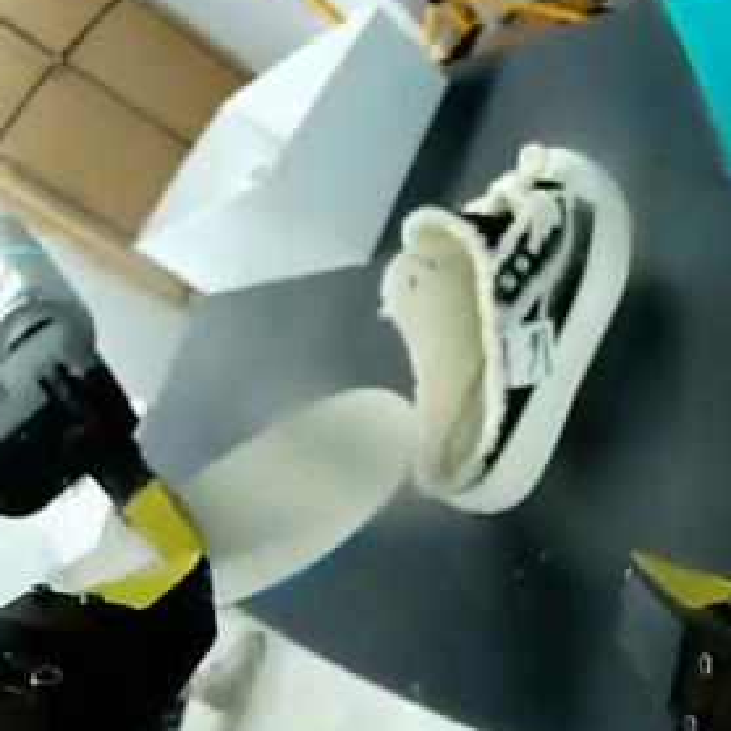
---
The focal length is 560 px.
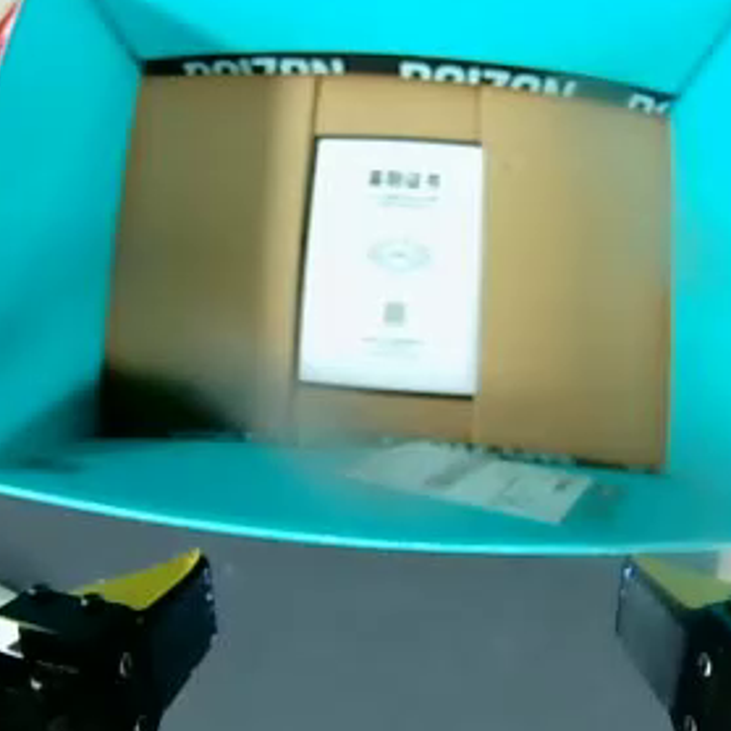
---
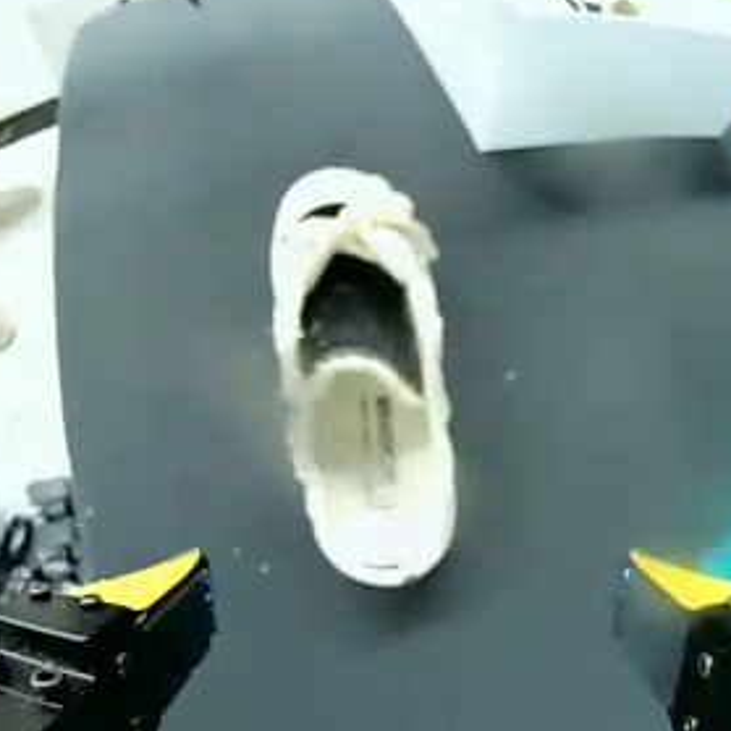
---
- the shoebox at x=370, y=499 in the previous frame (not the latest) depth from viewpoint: 0.235 meters
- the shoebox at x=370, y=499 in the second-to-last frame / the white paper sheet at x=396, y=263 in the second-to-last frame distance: 0.165 meters
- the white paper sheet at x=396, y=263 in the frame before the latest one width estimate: 0.111 meters
